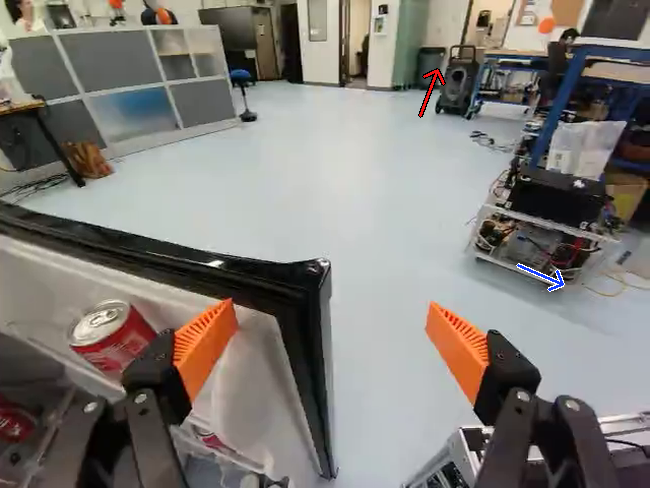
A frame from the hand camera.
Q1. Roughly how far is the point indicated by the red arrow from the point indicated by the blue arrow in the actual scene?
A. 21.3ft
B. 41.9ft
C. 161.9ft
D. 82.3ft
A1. A. 21.3ft

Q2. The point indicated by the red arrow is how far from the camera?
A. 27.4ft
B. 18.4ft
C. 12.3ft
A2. B. 18.4ft

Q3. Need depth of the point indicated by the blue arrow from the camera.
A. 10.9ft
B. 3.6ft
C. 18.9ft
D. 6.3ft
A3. B. 3.6ft

